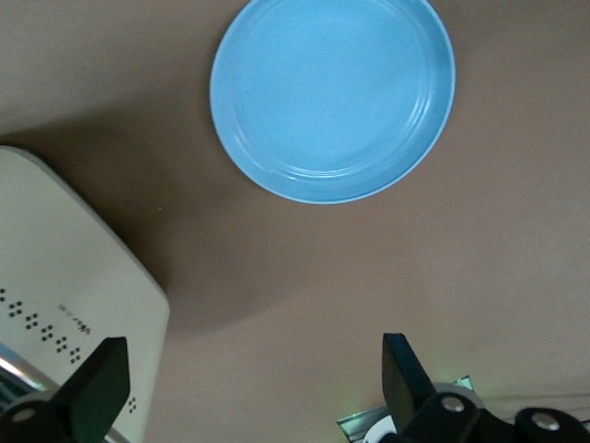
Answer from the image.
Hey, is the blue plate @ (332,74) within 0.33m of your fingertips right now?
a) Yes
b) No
a

